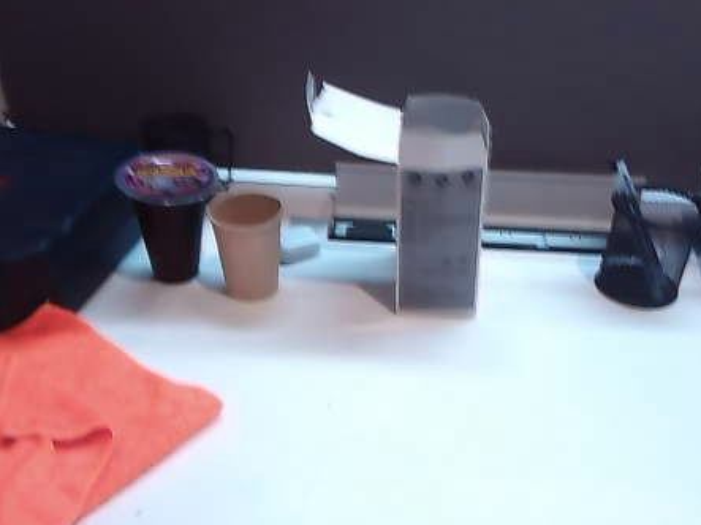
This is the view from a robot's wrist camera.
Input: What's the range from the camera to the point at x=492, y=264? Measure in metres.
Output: about 0.793 m
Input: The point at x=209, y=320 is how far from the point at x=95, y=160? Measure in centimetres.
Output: about 24.2 cm
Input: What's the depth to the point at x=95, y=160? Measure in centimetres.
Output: about 80.4 cm
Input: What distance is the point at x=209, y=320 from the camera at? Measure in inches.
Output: about 27.6 in
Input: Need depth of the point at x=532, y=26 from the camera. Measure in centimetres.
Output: about 80.0 cm
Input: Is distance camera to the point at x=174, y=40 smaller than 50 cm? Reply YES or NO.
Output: NO
